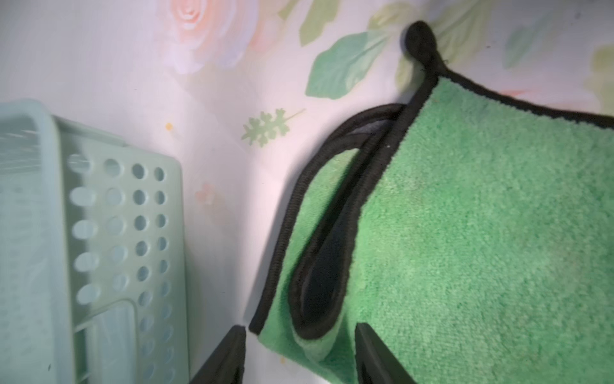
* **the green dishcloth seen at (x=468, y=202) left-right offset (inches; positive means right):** 3
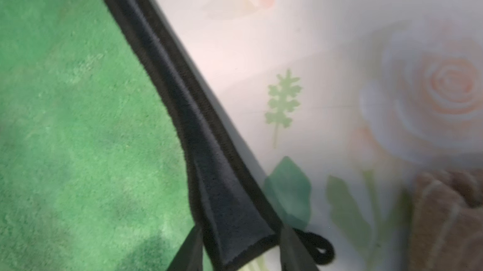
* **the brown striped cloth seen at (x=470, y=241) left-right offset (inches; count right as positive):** 5
